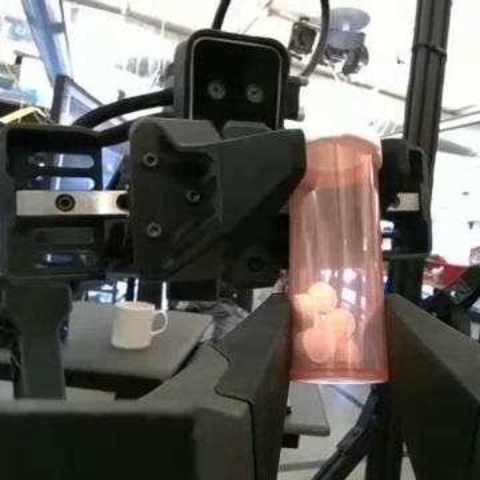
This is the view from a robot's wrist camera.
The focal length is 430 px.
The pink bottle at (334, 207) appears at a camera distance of 105 mm.
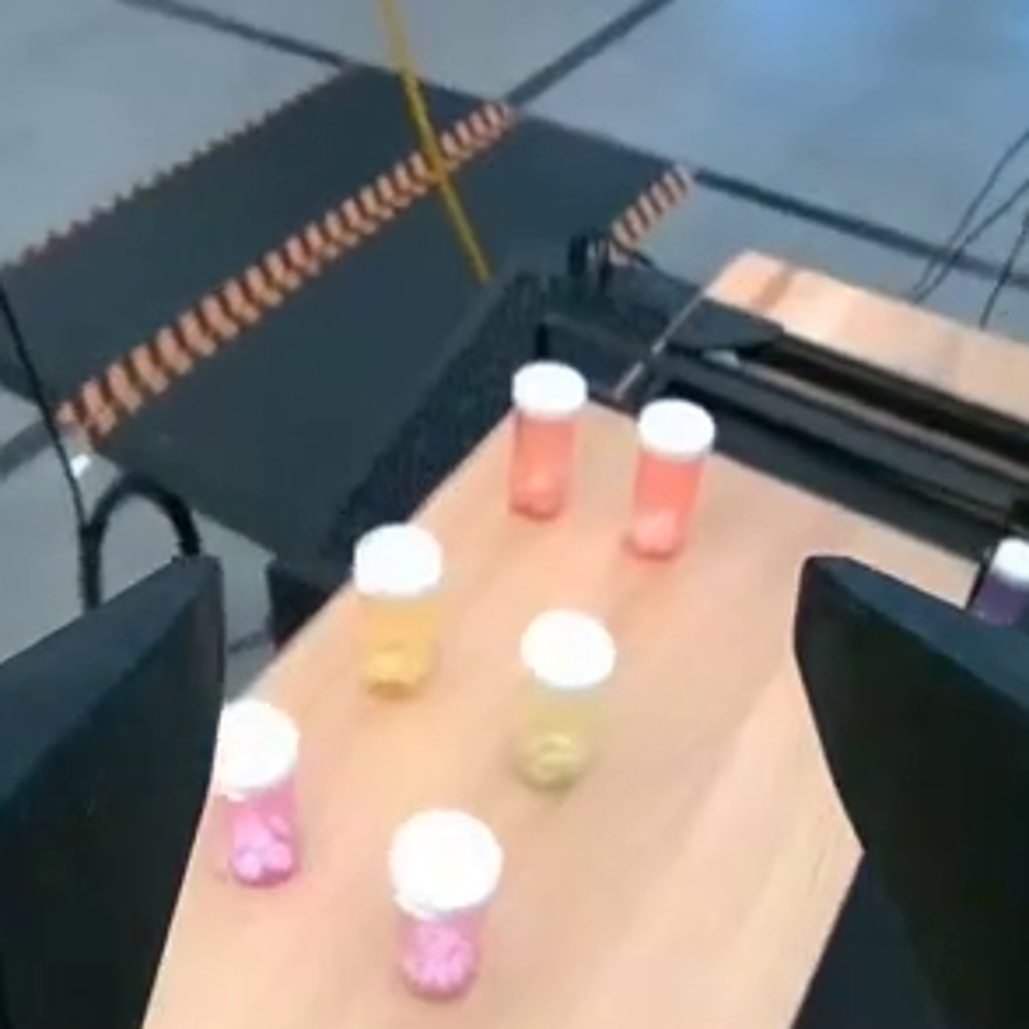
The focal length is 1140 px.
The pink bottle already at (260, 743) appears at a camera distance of 303 mm.
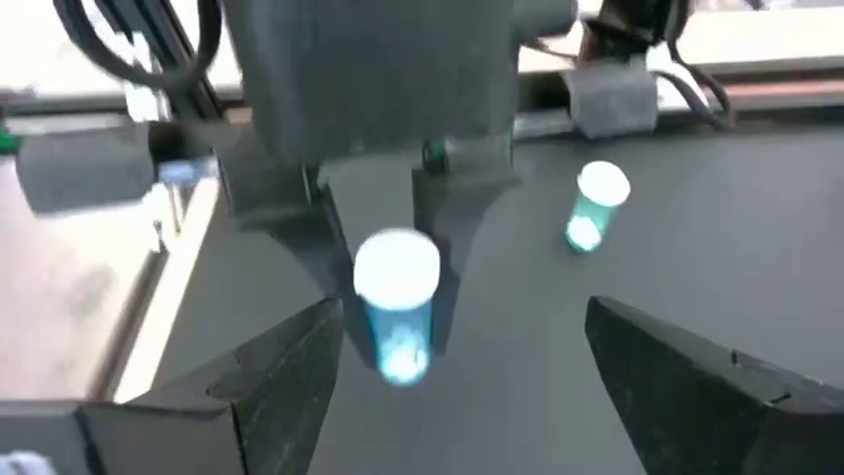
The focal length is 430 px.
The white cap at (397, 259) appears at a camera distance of 128 mm.
